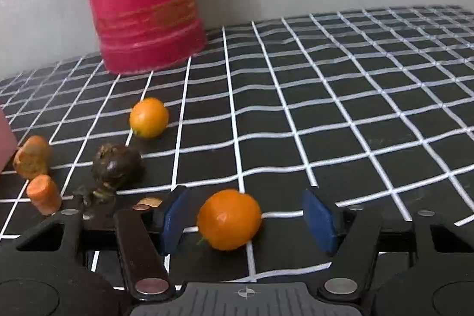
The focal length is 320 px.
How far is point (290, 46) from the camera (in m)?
0.39
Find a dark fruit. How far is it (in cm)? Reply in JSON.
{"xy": [116, 164], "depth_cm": 20.7}
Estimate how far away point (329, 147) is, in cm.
22.5
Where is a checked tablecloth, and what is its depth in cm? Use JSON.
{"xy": [398, 111], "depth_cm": 25.0}
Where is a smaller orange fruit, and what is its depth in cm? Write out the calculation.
Pixel: (149, 117)
Edges: (131, 129), (166, 108)
Apparent span = sqrt((166 - 131)^2 + (129 - 108)^2) = 41 px
Actual span: about 3.3 cm
Depth = focal length * actual span / apparent span = 320 * 3.3 / 41 = 25.8 cm
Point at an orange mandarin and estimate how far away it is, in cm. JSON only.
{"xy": [229, 220], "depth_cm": 15.3}
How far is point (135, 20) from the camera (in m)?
0.35
